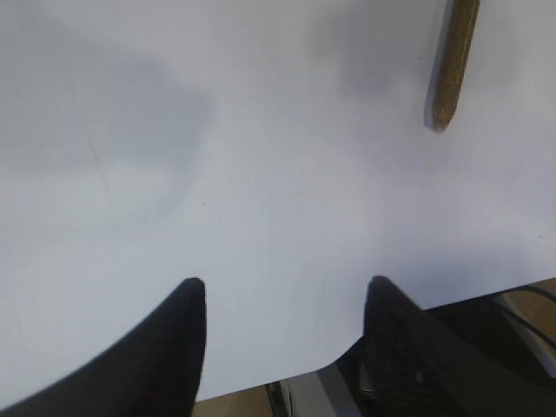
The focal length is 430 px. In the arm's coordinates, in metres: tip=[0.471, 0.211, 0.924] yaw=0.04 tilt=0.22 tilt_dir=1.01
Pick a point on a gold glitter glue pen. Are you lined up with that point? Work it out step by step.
Gold glitter glue pen: at (453, 65)
Going straight down, the gripper lands at: (251, 199)
Gap right in the picture ≈ 0.124 m
Gap up in the picture ≈ 0.084 m
Picture right, in the arm's axes = (cos(yaw), sin(yaw)) = (cos(0.04), sin(0.04)) = (0.999, 0.040)
Picture up, in the arm's axes = (-sin(yaw), cos(yaw)) = (-0.040, 0.999)
Move = gap right * picture right + gap up * picture up = 0.124 * (0.999, 0.040) + 0.084 * (-0.040, 0.999) = (0.121, 0.089) m
New position = tip + move = (0.471, 0.211) + (0.121, 0.089) = (0.592, 0.300) m
Distance to move = sqrt(0.121^2 + 0.089^2) = 0.150 m
Lined up (within 0.02 m)? 0.150 >= 0.02, so no
